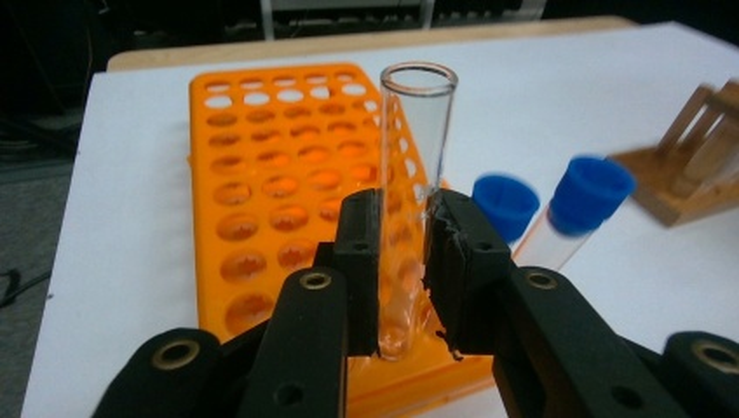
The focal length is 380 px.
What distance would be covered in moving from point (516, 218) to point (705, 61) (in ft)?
2.003

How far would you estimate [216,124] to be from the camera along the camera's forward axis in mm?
230

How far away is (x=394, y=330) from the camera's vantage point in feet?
0.327

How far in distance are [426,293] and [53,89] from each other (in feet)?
4.853

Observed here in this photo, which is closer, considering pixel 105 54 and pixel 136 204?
pixel 136 204

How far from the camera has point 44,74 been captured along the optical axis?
1.070 metres

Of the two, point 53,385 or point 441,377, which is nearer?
point 441,377

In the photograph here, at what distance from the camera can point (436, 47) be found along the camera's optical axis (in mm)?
454

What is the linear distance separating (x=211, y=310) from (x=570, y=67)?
0.476 metres

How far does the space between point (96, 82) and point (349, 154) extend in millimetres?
277

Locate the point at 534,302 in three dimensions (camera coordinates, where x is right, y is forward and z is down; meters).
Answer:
(0.028, 0.063, 0.015)

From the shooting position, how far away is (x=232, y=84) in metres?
0.260

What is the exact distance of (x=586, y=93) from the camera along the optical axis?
0.400 m

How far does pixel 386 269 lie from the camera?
0.087 m

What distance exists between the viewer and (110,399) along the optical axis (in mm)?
49

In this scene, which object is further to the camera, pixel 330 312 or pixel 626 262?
pixel 626 262

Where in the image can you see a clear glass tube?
(410, 201)

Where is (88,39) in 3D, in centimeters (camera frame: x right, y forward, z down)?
(-87.0, 115.8, -52.8)
